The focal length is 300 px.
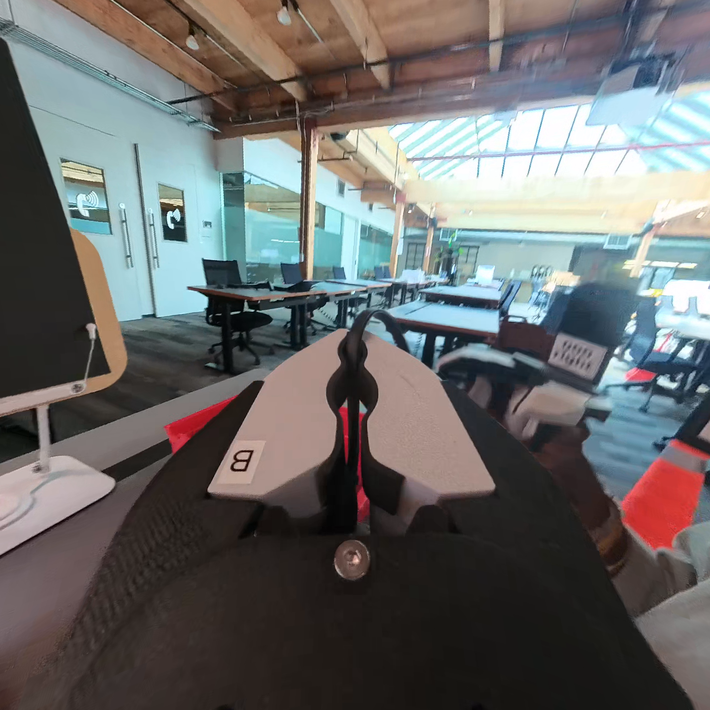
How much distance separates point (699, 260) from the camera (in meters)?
4.621

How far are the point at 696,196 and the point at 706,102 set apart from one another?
4.929 ft

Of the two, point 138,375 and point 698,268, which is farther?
point 698,268

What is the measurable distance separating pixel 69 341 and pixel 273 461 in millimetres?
499

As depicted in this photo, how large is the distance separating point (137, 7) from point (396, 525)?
532.8 cm

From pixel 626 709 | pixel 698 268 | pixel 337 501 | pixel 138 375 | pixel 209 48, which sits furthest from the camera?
pixel 698 268

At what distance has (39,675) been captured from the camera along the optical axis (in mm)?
247

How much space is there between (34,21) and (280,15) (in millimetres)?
2512

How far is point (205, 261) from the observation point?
9.661 feet

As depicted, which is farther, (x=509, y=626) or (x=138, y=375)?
(x=138, y=375)

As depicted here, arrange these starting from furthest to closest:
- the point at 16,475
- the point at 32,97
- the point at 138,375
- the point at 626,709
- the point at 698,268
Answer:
the point at 698,268, the point at 32,97, the point at 138,375, the point at 16,475, the point at 626,709

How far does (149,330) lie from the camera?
3978 mm

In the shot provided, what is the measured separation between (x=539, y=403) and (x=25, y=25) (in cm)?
545.4

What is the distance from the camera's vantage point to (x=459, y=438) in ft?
0.247

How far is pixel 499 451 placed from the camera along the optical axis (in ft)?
0.237

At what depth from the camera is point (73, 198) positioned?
3.598 meters

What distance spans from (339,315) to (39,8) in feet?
14.458

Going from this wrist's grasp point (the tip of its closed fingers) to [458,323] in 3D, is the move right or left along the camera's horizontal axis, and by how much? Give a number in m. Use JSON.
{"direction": "right", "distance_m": 0.647}

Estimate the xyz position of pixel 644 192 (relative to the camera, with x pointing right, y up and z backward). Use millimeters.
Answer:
(4563, 2565, -4691)

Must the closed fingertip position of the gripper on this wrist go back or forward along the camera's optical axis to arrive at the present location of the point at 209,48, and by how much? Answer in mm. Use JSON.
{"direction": "forward", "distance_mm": 3539}

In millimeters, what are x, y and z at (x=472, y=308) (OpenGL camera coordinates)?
(1061, 419, -2692)

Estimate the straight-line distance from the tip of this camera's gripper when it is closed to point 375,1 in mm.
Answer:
4295

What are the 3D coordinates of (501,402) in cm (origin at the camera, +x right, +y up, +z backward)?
(12.5, -4.0, -25.4)

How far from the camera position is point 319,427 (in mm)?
79

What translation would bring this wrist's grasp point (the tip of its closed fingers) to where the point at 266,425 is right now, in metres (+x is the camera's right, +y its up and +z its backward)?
(-0.023, -0.028, 0.064)

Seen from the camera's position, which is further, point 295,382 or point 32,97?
point 32,97

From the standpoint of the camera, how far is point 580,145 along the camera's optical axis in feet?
14.952
